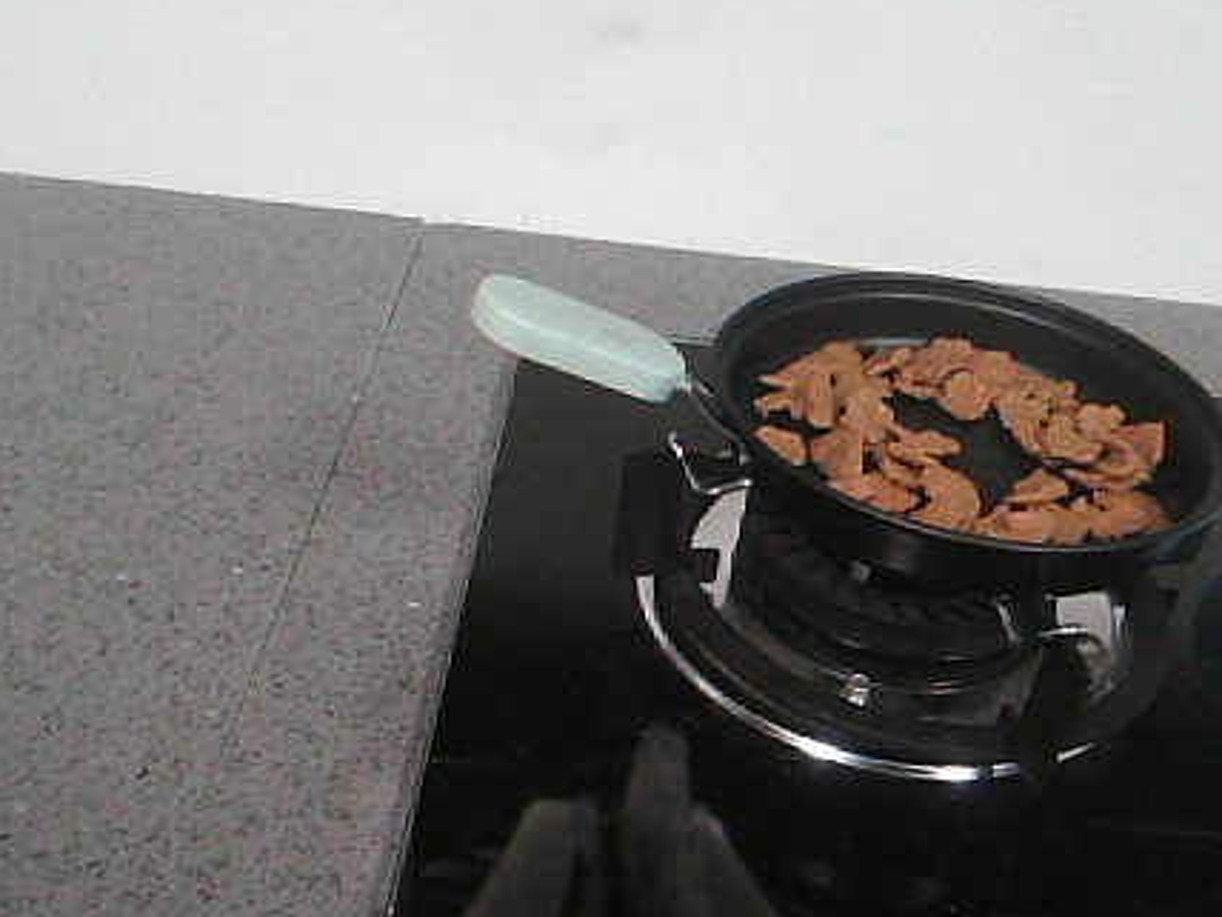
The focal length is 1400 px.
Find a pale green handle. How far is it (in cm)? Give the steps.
Location: (532, 321)
Opposite edges: (475, 299), (686, 381)
Span in pixels = √((686 − 475)² + (381 − 299)²) = 226 px
True span ≈ 6.5 cm
Distance from the camera = focal length × true span / span in pixels = 1400 × 6.5 / 226 = 40.3 cm
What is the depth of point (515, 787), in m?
0.411
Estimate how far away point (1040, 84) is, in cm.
64.8
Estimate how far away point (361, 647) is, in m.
0.457
